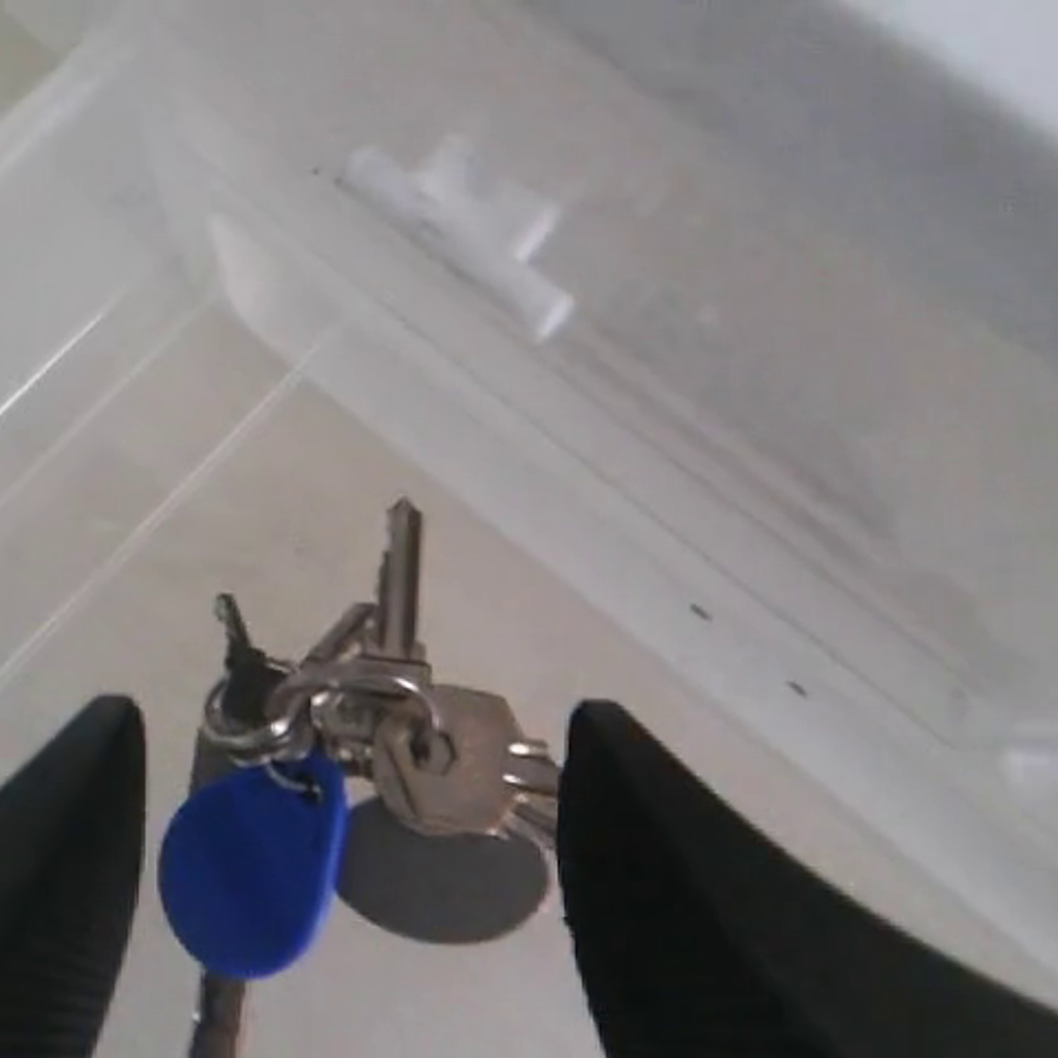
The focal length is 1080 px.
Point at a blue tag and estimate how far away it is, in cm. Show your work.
Position in the image: (254, 862)
Edges: (159, 866), (338, 866)
Size in pixels = 338 − 159 = 179 px
Physical size ≈ 2.9 cm
Distance from the camera = focal length × physical size / size in pixels = 1080 × 2.9 / 179 = 17.5 cm
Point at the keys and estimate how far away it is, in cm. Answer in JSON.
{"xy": [386, 739], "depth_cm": 18.7}
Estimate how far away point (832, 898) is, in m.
0.081
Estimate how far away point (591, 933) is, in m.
0.106
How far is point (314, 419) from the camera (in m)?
0.293
